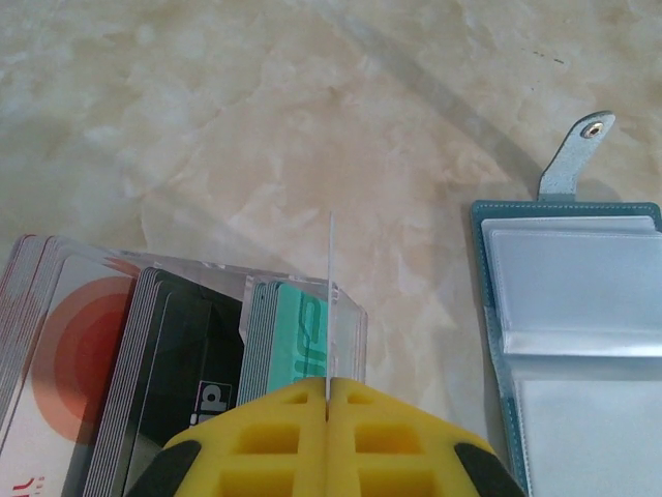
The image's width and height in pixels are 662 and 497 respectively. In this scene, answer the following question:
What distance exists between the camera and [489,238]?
0.208 metres

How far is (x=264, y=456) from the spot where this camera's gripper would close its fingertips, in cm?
3.5

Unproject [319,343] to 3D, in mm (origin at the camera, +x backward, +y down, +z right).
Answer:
(-162, 36, -2)

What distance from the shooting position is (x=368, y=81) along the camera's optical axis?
25.5 centimetres

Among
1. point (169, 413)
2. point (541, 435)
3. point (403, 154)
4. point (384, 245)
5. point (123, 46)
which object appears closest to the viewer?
point (169, 413)

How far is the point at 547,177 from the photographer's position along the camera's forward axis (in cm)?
22.2

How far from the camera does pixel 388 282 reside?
0.682 ft

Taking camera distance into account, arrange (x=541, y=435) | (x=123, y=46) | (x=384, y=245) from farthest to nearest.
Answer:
(x=123, y=46) → (x=384, y=245) → (x=541, y=435)

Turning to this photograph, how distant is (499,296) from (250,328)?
0.123 metres

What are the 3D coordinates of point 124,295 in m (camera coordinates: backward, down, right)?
(-0.137, 0.015, -0.067)

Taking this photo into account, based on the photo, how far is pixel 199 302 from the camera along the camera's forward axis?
0.146m

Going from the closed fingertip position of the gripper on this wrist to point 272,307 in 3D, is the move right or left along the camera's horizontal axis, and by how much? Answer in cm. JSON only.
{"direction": "left", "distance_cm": 1.9}

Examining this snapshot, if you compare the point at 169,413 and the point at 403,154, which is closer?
the point at 169,413

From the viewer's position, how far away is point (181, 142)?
23.4 centimetres

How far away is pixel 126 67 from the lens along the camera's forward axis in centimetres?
25.2

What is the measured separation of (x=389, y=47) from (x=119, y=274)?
0.732ft

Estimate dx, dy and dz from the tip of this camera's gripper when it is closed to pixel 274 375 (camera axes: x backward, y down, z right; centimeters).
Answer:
(-4.6, 0.8, -1.8)

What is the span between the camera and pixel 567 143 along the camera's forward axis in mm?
205

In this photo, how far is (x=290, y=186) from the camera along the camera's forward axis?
226 mm

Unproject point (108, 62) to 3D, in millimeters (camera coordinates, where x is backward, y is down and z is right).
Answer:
(-253, -119, -136)

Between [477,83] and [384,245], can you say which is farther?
[477,83]

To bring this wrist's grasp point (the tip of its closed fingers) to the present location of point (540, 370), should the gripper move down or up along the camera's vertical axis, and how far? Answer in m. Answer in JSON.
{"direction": "down", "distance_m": 0.020}

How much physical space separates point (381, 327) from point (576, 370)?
3.59 inches

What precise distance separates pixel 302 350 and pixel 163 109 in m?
0.175

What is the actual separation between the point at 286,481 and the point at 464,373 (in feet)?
0.512

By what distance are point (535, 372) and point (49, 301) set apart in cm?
19.3
